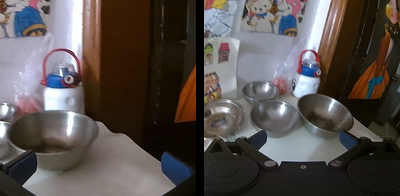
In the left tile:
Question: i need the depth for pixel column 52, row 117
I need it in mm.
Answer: I'd estimate 414 mm.

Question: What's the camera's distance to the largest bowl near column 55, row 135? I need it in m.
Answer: Close to 0.406 m.

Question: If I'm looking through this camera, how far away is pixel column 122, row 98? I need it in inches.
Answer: Somewhere near 24.7 in.

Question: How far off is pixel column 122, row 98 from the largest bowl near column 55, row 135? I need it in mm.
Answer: About 292 mm apart.

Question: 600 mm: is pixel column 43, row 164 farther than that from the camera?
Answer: no

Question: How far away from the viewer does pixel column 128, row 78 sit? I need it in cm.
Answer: 62.3 cm.

